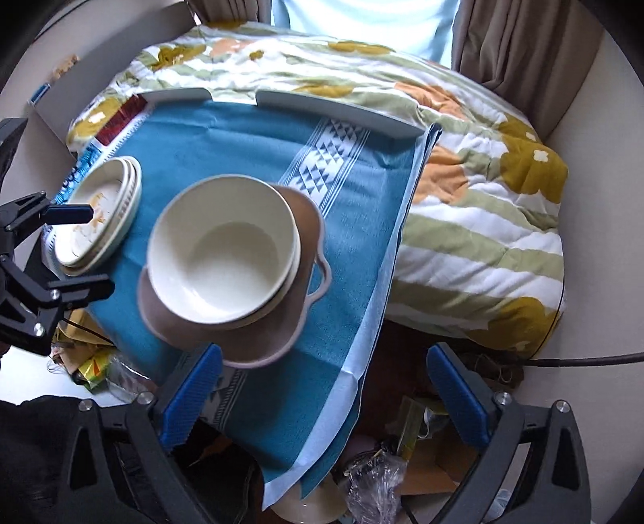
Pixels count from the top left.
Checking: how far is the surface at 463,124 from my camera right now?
The distance between the lens and the surface at 463,124 is 18.6 inches.
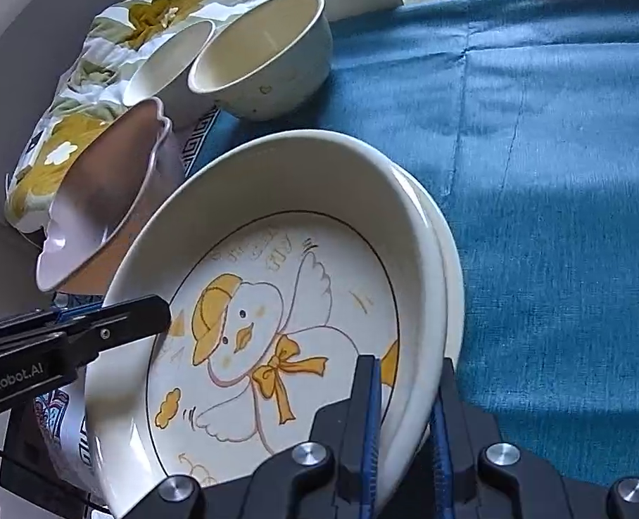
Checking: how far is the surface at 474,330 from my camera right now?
The distance between the lens and the surface at 474,330 is 6.4 inches.
